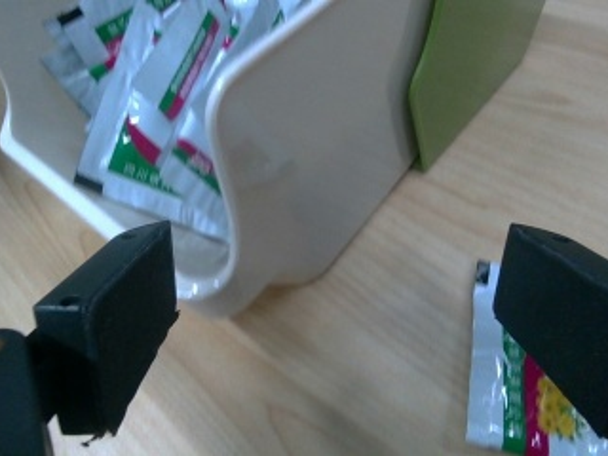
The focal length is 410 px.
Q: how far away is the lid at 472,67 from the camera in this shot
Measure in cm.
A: 17.9 cm from the camera.
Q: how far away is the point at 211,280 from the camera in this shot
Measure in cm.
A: 11.3 cm from the camera.
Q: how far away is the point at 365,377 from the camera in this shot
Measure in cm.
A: 15.2 cm from the camera.
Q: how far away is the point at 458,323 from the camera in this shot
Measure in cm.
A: 16.1 cm from the camera.
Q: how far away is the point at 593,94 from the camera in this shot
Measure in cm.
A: 23.3 cm from the camera.
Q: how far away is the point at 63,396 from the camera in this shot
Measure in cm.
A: 6.3 cm from the camera.
